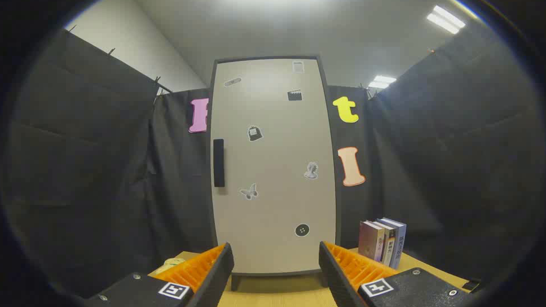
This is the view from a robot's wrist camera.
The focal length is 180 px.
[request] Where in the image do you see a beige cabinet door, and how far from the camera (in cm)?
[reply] [273, 182], 48.5 cm
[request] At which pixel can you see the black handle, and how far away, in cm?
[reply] [218, 162], 47.7 cm
